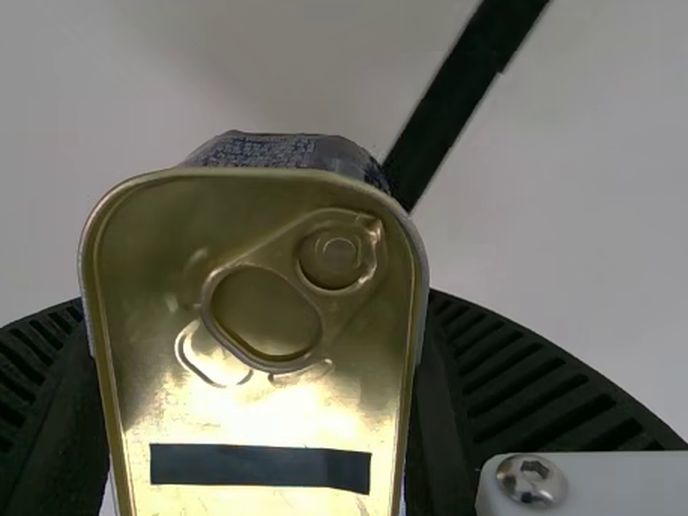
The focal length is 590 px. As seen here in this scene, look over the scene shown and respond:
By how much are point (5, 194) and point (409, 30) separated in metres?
0.158

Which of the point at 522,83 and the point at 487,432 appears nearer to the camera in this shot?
the point at 487,432

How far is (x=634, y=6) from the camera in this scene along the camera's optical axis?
7.96 inches

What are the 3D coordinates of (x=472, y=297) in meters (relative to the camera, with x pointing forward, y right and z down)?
(0.227, 0.048, 0.015)

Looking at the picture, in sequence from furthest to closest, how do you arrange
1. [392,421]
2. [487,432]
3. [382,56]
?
[382,56]
[392,421]
[487,432]

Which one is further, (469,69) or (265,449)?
(469,69)

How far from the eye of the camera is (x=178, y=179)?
0.089 meters

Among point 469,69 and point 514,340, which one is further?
point 469,69

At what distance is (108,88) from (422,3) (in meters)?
0.112

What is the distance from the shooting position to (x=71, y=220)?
21.5 centimetres

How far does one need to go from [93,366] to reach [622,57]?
19.5cm

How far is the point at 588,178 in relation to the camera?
0.217 meters

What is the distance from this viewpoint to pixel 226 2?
197 millimetres

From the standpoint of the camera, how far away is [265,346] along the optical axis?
0.096m

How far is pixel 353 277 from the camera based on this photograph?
0.094 meters

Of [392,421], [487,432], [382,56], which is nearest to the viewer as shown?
[487,432]

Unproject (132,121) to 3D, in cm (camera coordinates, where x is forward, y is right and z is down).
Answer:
(20.6, -7.5, -4.9)

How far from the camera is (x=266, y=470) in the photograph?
0.332 feet

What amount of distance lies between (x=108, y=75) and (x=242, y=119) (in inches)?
1.93

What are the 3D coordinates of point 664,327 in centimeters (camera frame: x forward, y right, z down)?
(23.3, 12.3, 2.7)

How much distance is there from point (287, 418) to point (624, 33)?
179 mm

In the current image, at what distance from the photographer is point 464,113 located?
0.209 meters
